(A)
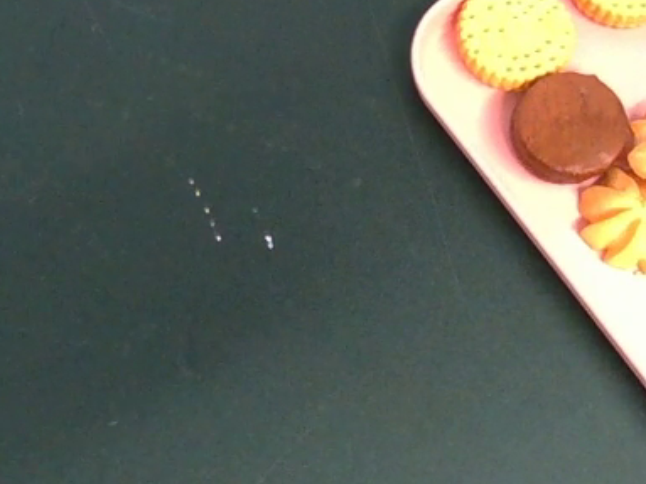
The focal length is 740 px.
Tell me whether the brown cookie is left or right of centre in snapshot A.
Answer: right
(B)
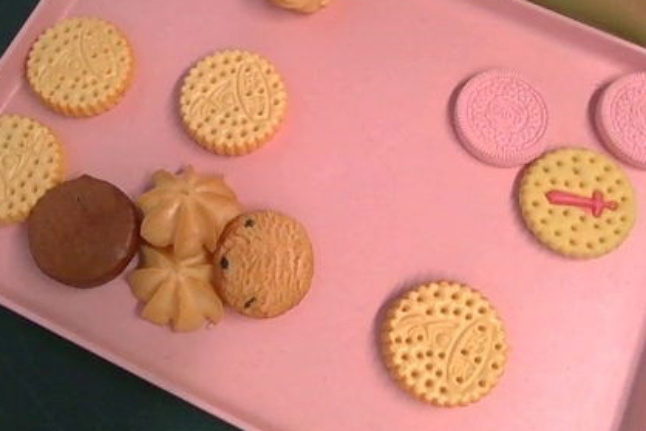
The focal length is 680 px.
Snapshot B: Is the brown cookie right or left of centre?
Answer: left
